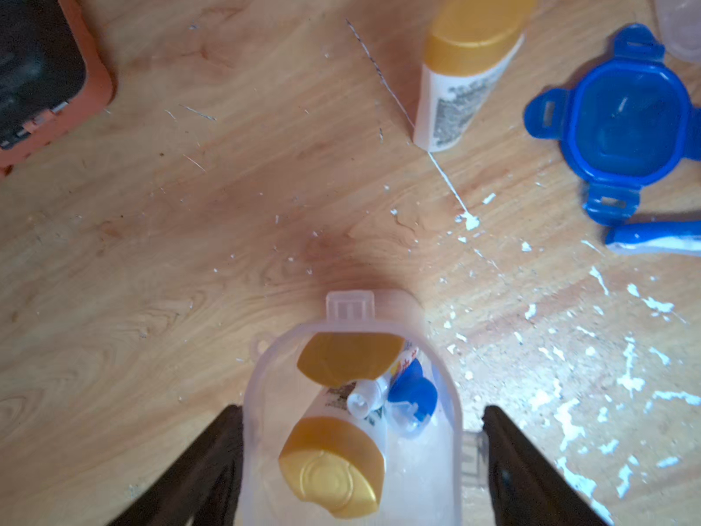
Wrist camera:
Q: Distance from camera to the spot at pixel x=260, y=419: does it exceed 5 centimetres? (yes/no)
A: yes
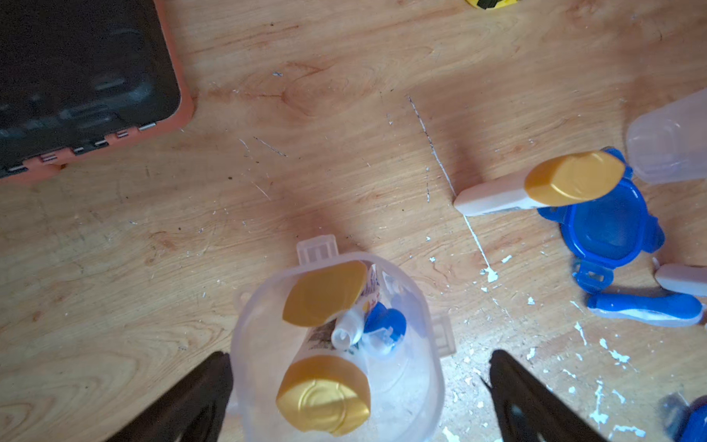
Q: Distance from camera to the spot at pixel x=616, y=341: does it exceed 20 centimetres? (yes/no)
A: yes
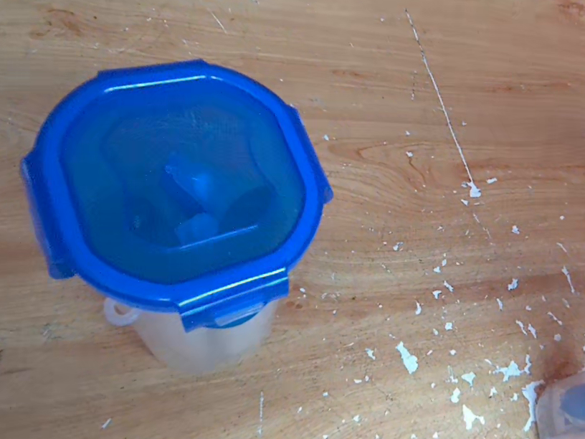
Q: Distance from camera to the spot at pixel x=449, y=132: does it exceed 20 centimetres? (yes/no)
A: yes
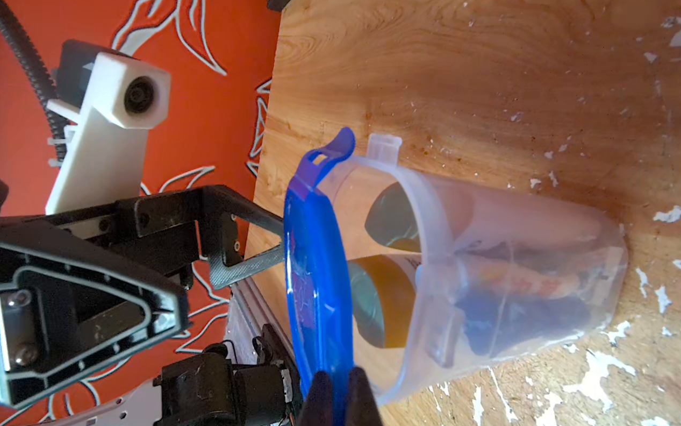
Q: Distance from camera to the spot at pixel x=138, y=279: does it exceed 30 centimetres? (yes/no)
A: no
